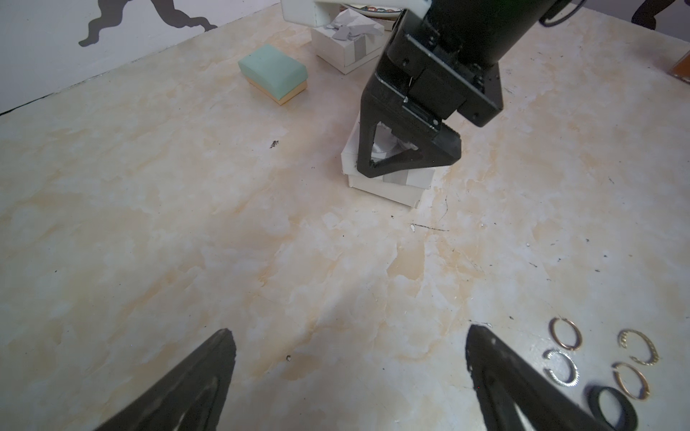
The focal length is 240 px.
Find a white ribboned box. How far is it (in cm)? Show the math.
Location: (348, 52)
Opposite edges: (319, 56), (379, 23)
Size in pixels = √((379 - 319)² + (56 - 23)²) = 68 px
True size ≈ 9.2 cm
Depth = focal length · true size / size in pixels = 240 · 9.2 / 68 = 32.5 cm
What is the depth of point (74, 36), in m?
0.35
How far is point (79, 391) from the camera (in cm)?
17.2
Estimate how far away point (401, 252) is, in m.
0.22
